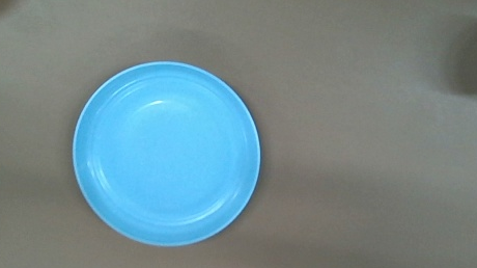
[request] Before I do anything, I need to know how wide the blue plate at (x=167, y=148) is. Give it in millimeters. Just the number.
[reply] 200
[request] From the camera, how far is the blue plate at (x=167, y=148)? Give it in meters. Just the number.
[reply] 0.443
